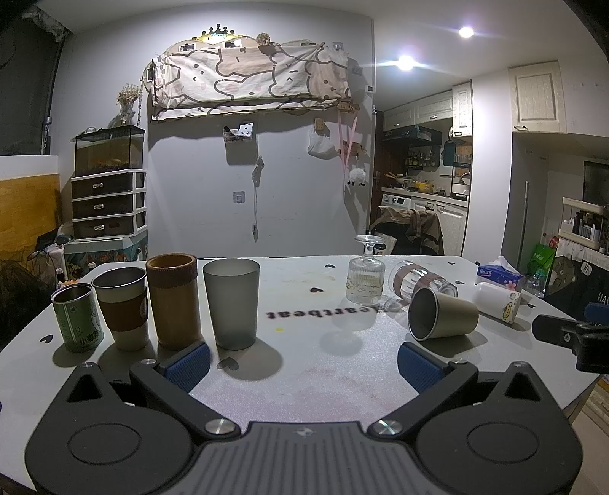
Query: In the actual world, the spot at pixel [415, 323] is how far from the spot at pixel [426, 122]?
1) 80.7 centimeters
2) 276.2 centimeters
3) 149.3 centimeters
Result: 2
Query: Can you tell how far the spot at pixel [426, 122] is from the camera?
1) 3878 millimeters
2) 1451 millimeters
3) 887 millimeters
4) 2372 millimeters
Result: 4
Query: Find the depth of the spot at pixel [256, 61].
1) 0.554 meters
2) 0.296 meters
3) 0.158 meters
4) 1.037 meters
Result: 4
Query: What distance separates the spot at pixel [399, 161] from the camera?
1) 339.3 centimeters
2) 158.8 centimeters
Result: 1
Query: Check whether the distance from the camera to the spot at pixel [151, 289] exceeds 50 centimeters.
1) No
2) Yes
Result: 1
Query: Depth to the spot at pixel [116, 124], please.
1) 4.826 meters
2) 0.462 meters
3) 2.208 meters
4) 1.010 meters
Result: 4
